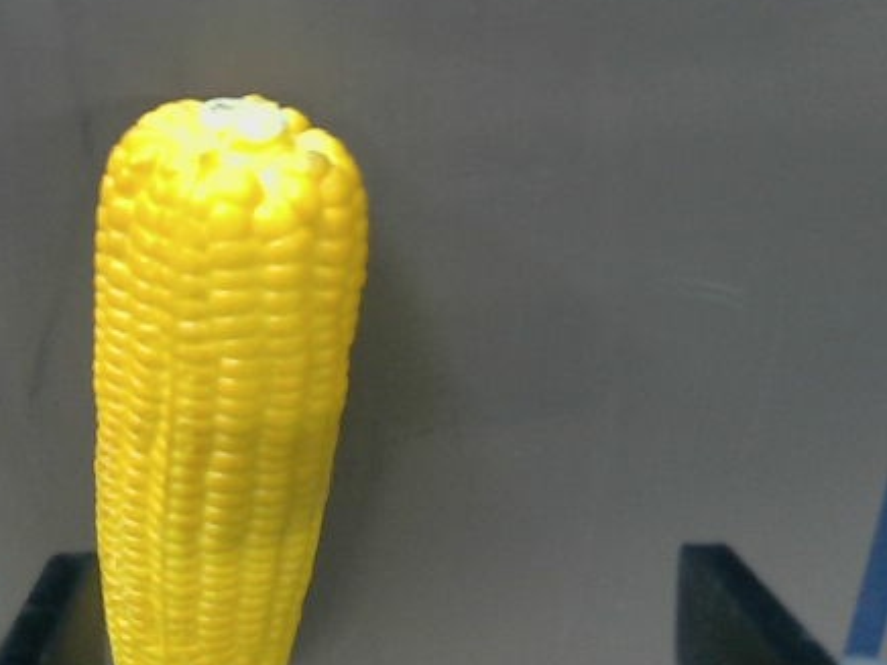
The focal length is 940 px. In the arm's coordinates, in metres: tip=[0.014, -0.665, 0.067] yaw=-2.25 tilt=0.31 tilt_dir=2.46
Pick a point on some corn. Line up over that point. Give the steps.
Corn: at (232, 204)
Going straight down, the gripper lands at: (361, 369)
Gap right in the picture ≈ -0.025 m
Gap up in the picture ≈ 0.060 m
Picture right, in the arm's axes = (cos(yaw), sin(yaw)) = (cos(-2.25), sin(-2.25)) = (-0.628, -0.778)
Picture up, in the arm's axes = (-sin(yaw), cos(yaw)) = (0.778, -0.628)
Move = gap right × picture right + gap up × picture up = -0.025 × (-0.628, -0.778) + 0.060 × (0.778, -0.628) = (0.062, -0.018) m
New position = tip + move = (0.014, -0.665) + (0.062, -0.018) = (0.076, -0.683) m
Distance to move = √(0.062² + (-0.018)²) = 0.065 m
Lined up to begin with (within 0.02 m)? 0.065 ≥ 0.02, so no
